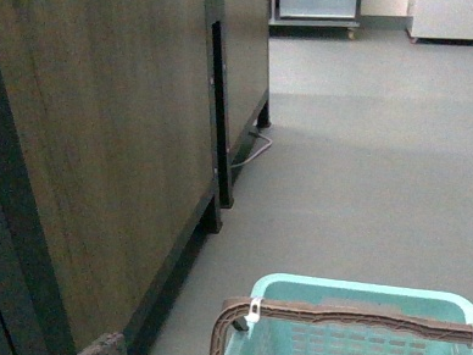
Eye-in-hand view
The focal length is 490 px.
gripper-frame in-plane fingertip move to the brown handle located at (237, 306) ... left by 42 millimeters / down by 206 millimeters
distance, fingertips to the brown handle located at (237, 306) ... 348 millimeters
